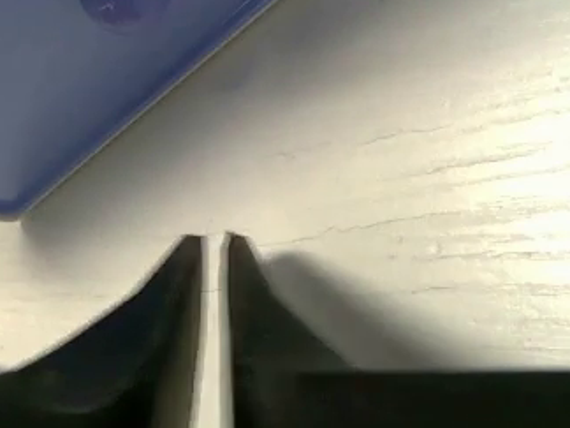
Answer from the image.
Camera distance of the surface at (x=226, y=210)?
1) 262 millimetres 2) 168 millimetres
2
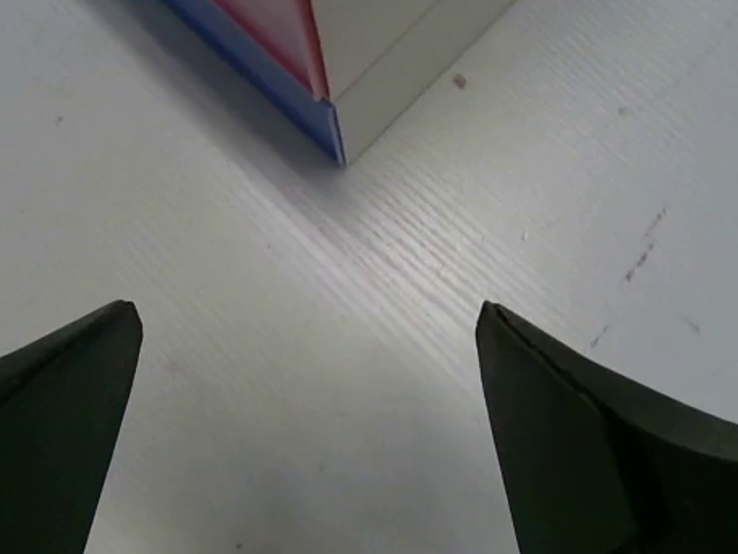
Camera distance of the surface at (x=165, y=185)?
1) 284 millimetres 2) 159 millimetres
1
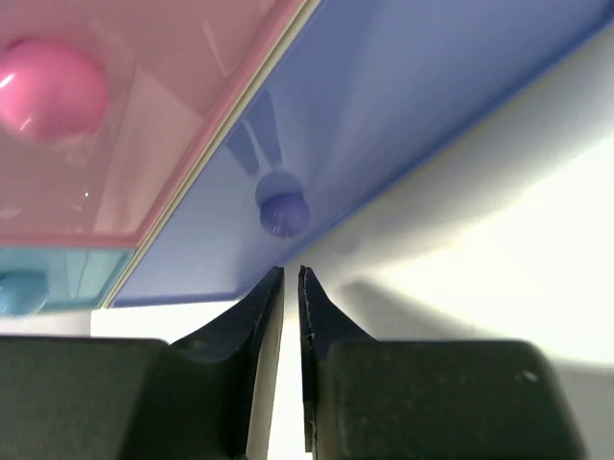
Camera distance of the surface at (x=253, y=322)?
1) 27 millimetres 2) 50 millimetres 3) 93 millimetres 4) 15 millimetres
3
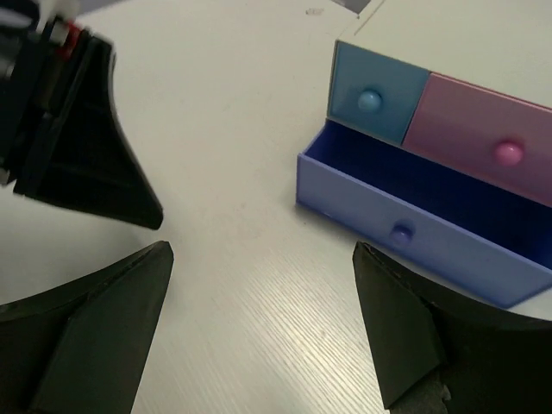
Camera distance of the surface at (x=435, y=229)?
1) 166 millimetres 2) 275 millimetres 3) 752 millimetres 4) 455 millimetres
2
